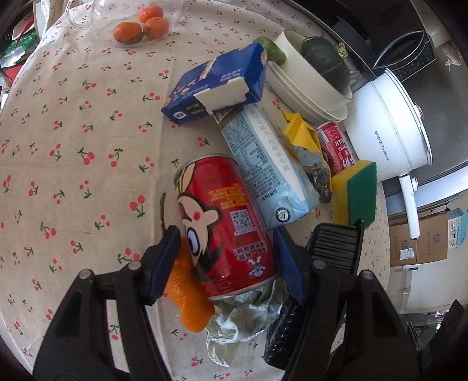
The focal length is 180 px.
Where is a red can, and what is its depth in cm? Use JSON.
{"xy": [234, 261], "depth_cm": 9.1}
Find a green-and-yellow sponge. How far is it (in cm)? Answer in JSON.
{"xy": [354, 185], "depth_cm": 15.2}
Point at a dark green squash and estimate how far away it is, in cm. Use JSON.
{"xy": [319, 52], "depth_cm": 17.6}
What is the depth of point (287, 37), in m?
0.193
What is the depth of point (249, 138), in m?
0.129
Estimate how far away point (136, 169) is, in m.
0.136
